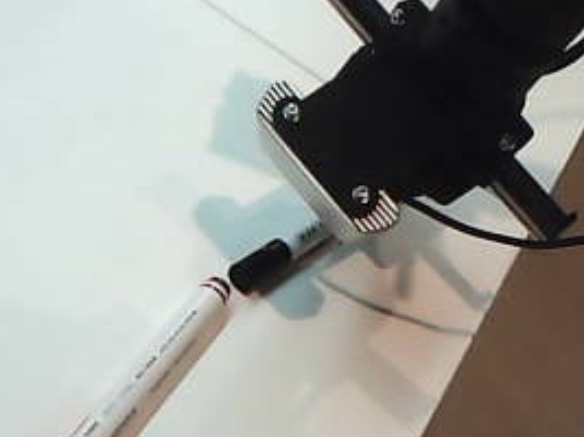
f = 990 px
Relative to the camera, is pixel (243, 138) nearer than pixel (51, 427)? True or false? false
Relative to the camera, is pixel (423, 269) nearer than pixel (248, 7)? True or false? true
Relative to the camera, is pixel (554, 14) nearer than pixel (84, 280)? True or false? true
